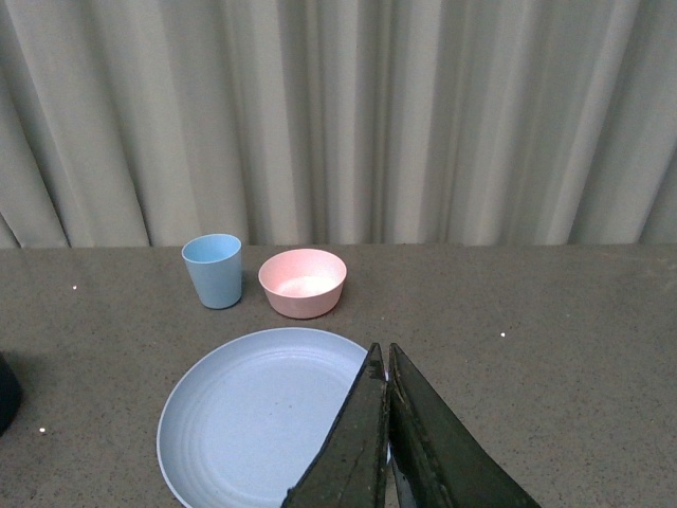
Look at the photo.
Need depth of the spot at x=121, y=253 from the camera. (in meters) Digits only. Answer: 0.714
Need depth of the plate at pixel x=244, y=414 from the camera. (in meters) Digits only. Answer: 0.414
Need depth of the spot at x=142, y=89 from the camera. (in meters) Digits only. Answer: 0.601
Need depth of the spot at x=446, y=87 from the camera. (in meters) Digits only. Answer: 0.627
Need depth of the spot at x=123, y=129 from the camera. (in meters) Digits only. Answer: 0.646
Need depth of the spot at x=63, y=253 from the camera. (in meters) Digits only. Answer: 0.719
